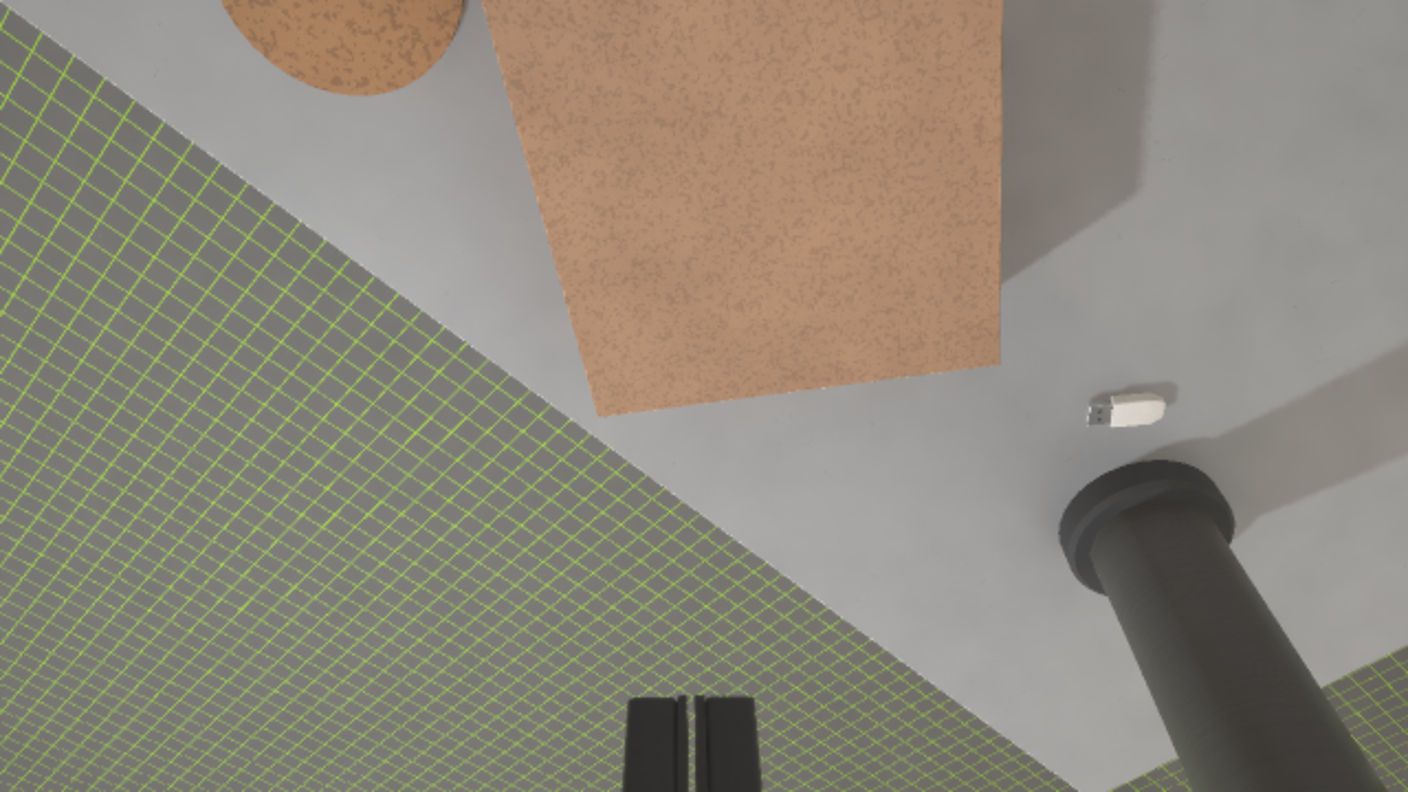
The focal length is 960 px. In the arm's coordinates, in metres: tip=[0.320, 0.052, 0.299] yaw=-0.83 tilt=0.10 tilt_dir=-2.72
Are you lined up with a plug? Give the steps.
Plug: at (1127, 410)
Going straight down, the gripper lands at: (707, 42)
Error right in the image ~ 0.216 m
Error up in the image ~ -0.196 m
Image right, in the arm's axes = (cos(yaw), sin(yaw)) = (cos(-0.83), sin(-0.83)) = (0.675, -0.738)
Image up, in the arm's axes = (-sin(yaw), cos(yaw)) = (0.738, 0.675)
Move = error right * image right + error up * image up = 0.216 * (0.675, -0.738) + (-0.196) * (0.738, 0.675) = (0.001, -0.292) m
New position = tip + move = (0.320, 0.052) + (0.001, -0.292) = (0.321, -0.240) m
Distance to move = sqrt(0.001**2 + (-0.292)**2) = 0.292 m
Lined up (within 0.02 m)? 0.292 >= 0.02, so no
